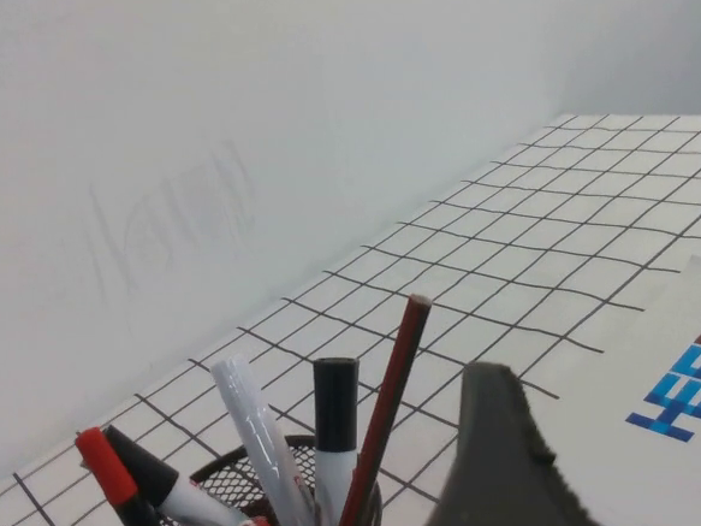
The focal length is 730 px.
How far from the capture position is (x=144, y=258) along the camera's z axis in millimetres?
551

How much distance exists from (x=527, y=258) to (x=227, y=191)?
243 mm

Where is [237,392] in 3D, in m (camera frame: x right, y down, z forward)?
(-0.043, 0.049, 0.275)

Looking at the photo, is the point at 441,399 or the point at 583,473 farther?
the point at 441,399

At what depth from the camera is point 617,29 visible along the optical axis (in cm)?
88.1

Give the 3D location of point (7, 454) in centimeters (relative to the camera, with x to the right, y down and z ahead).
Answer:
(-23.8, 13.3, 51.3)

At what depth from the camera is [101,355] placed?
544mm

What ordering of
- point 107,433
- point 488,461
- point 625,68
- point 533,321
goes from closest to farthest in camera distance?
point 488,461 < point 107,433 < point 533,321 < point 625,68

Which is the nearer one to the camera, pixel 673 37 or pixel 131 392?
pixel 131 392

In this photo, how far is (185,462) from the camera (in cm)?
46.7

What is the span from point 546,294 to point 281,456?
295 mm

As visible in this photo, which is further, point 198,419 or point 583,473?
point 198,419

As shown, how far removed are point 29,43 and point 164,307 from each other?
0.209 meters

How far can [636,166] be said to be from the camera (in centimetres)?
65.4

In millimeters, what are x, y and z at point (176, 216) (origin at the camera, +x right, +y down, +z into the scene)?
(-134, -36, 561)

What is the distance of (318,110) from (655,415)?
37.5cm

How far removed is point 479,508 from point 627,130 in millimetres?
740

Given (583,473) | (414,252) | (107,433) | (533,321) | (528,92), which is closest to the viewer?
(107,433)

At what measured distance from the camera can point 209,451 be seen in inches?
18.45

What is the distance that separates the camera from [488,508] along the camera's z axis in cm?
6.3

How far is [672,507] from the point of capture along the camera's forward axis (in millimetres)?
324

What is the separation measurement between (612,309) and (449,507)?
1.435ft

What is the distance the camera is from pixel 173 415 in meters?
0.519
